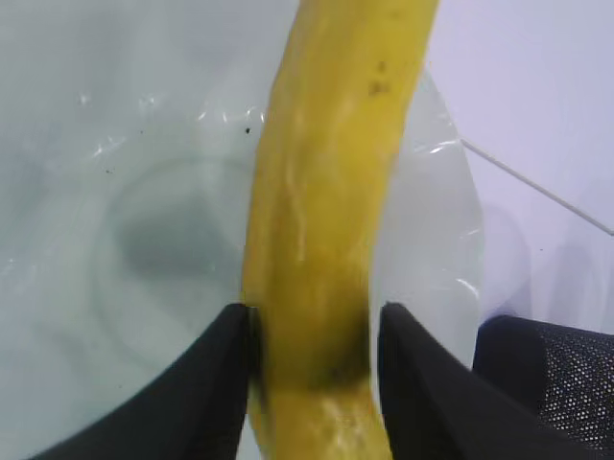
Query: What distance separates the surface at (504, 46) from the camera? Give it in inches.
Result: 12in.
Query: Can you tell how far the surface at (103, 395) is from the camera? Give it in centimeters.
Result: 17cm.
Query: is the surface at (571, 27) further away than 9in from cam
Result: Yes.
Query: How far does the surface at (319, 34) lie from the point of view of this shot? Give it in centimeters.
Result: 11cm.
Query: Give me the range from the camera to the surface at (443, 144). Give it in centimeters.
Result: 21cm.
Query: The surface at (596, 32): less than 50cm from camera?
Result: Yes.
